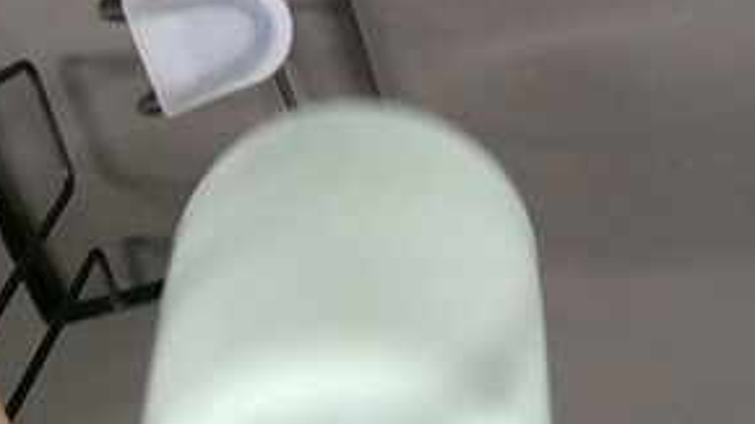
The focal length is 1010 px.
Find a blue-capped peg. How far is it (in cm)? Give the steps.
Location: (204, 37)
Opposite edges: (141, 58), (288, 5)
Size in the image = sqrt((288 - 141)^2 + (58 - 5)^2) = 156 px
True size: about 2.5 cm
Depth = focal length * true size / size in the image = 1010 * 2.5 / 156 = 16.2 cm
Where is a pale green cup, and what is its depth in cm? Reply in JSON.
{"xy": [342, 417], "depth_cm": 11.8}
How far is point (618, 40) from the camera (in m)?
0.33
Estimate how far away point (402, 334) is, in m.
0.13
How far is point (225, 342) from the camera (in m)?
0.13
